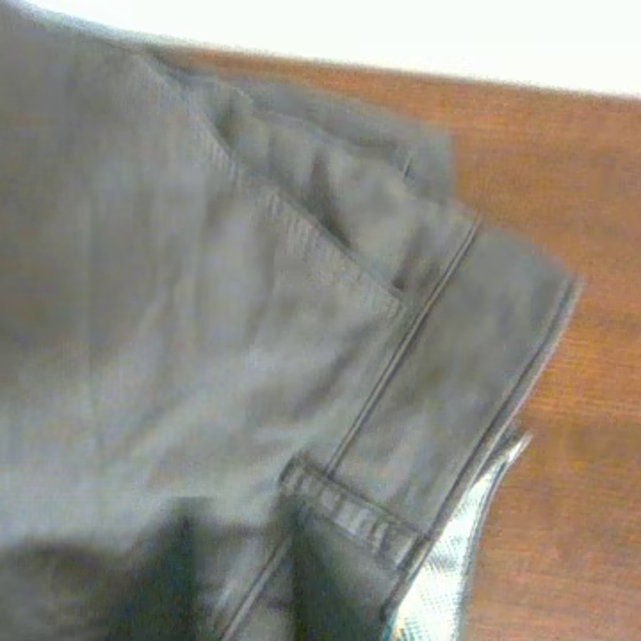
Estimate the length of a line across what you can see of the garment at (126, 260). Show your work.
True span ≈ 22.0 cm
Opposite edges: (126, 45), (126, 576)
Span in the image = 576 − 45 = 531 px
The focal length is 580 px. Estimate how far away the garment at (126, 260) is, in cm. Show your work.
Depth = focal length × true span / span in the image = 580 × 22.0 / 531 = 24.0 cm
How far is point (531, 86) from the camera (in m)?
0.26
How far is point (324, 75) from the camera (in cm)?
25.6
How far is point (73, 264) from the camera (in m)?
0.23
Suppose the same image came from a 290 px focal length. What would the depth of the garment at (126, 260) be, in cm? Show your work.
Depth = focal length × true span / span in the image = 290 × 22.0 / 531 = 12.0 cm
